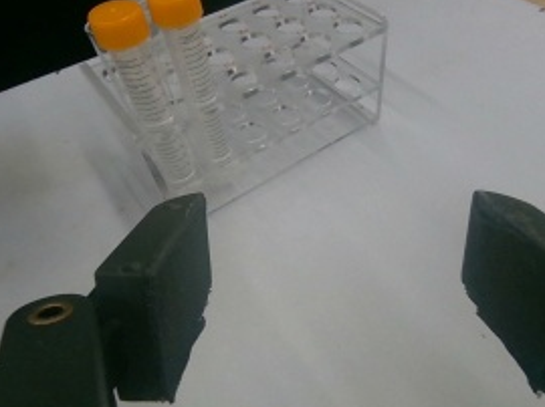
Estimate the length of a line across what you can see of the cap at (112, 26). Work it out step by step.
Physical size ≈ 2.0 cm
Edges: (94, 33), (143, 15)
Size in pixels = √((143 − 94)² + (33 − 15)²) = 52 px
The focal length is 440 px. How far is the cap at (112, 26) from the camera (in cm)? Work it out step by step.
Distance from the camera = focal length × physical size / size in pixels = 440 × 2.0 / 52 = 16.9 cm
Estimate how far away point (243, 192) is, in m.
0.27
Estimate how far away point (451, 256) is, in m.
0.23
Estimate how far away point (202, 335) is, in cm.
21.3
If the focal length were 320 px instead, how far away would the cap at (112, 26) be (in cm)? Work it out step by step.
Distance from the camera = focal length × physical size / size in pixels = 320 × 2.0 / 52 = 12.3 cm
